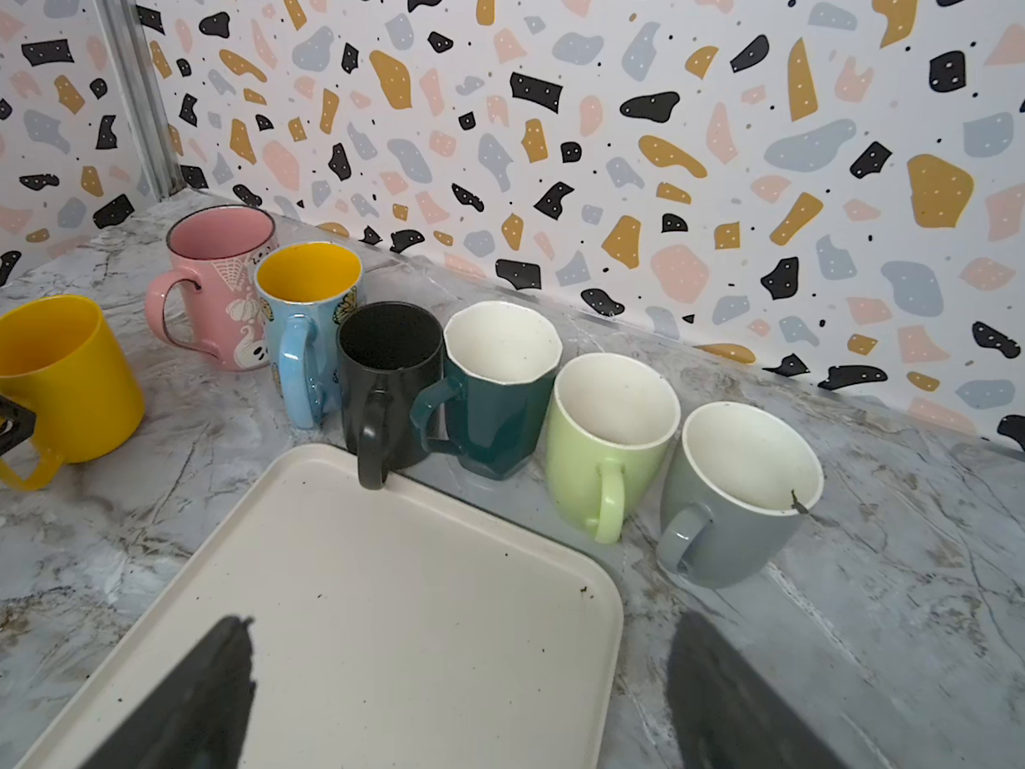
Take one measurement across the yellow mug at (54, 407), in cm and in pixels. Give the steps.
Actual span ~ 11.8 cm
Edges: (7, 313), (81, 461)
Span in pixels = sqrt((81 - 7)**2 + (461 - 313)**2) = 165 px
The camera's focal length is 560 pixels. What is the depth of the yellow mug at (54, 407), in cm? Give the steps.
Distance from the camera = focal length * actual span / span in pixels = 560 * 11.8 / 165 = 40.0 cm
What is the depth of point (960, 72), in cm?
40.9
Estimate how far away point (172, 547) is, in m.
0.390
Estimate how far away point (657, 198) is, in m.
0.549
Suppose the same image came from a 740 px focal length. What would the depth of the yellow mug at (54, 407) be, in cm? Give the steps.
Distance from the camera = focal length * actual span / span in pixels = 740 * 11.8 / 165 = 52.9 cm
